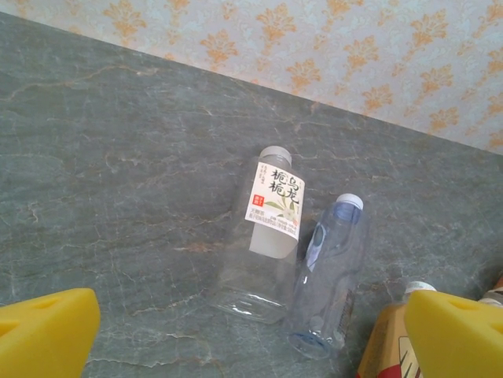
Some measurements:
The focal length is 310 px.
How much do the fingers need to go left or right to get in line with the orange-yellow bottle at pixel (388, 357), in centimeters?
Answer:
From here, 11.3 centimeters right.
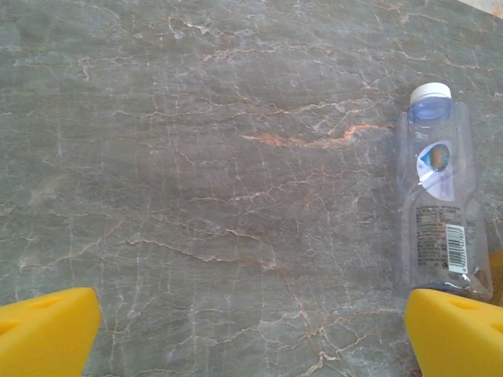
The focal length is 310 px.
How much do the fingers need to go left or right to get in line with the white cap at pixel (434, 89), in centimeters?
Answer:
From here, 15.6 centimeters right.
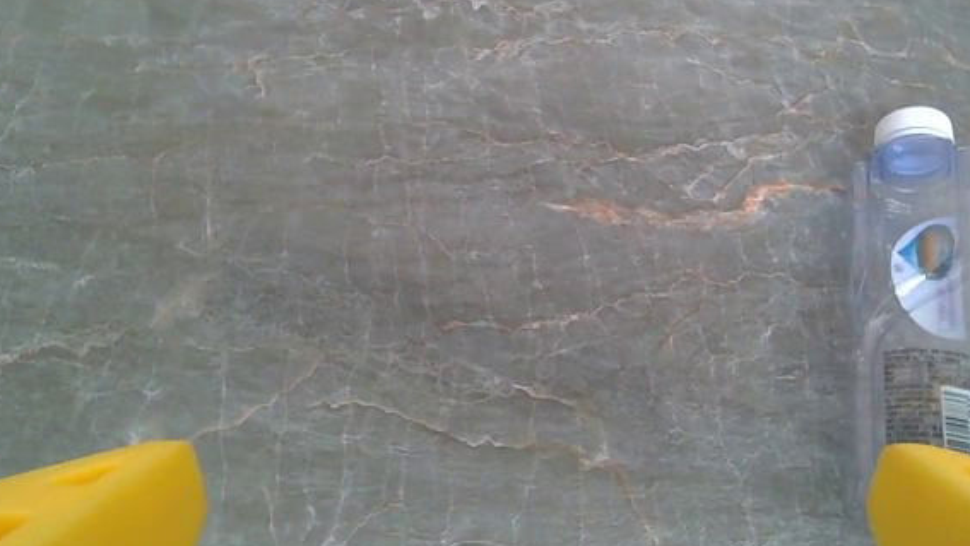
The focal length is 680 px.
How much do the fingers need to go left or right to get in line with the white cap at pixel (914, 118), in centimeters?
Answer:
From here, 16.9 centimeters right.
